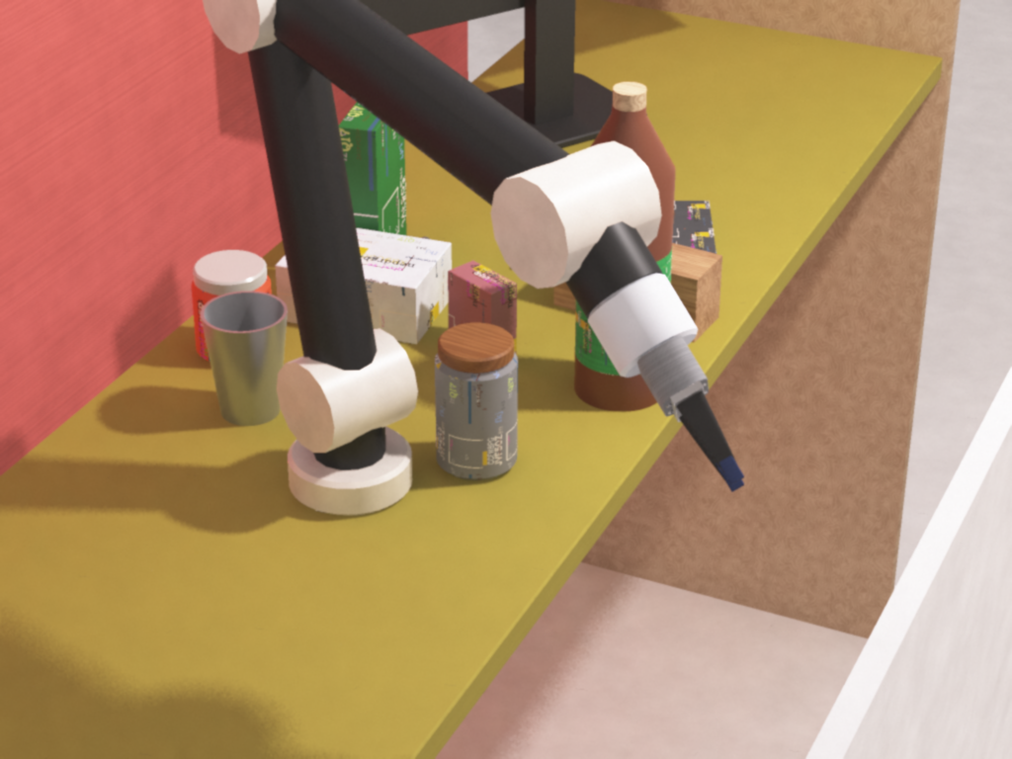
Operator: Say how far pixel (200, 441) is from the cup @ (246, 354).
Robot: 0.10m
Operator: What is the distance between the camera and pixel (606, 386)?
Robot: 2.09m
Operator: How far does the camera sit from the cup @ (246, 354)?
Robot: 2.03m
